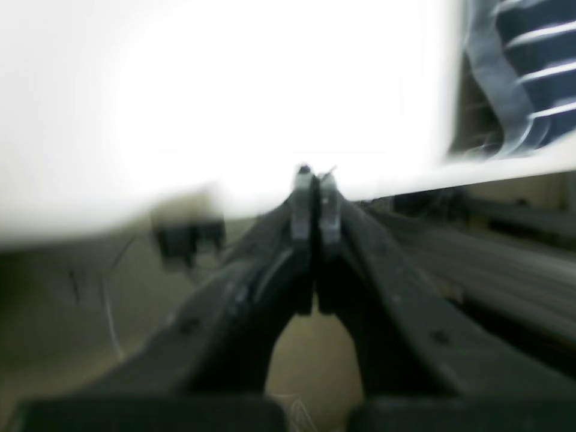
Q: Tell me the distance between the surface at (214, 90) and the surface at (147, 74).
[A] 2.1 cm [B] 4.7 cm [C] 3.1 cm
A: C
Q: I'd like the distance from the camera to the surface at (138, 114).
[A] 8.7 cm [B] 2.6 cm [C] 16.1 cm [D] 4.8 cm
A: C
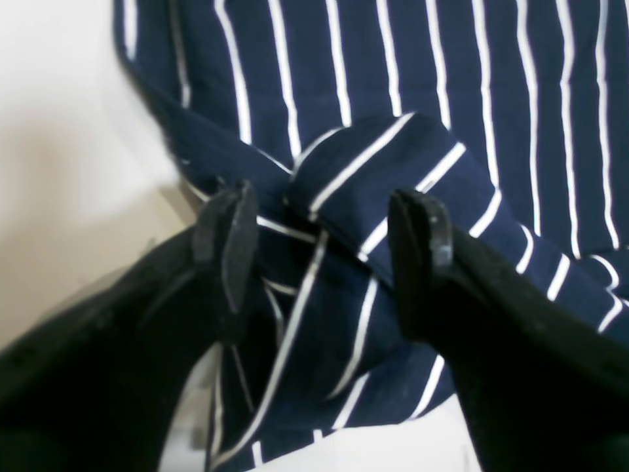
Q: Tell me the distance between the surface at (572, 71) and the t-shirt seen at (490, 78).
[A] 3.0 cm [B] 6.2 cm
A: B
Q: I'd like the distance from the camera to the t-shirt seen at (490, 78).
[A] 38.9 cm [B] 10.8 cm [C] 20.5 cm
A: C
